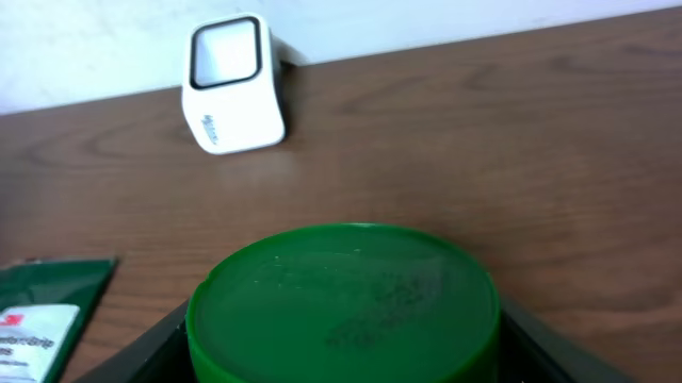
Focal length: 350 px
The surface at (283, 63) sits 44.5 centimeters from the camera.
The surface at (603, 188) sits 25.6 centimeters from the camera.
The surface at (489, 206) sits 26.2 centimeters from the camera.
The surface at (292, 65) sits 44.7 centimeters from the camera.
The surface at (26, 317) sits 25.1 centimeters from the camera.
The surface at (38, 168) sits 39.7 centimeters from the camera.
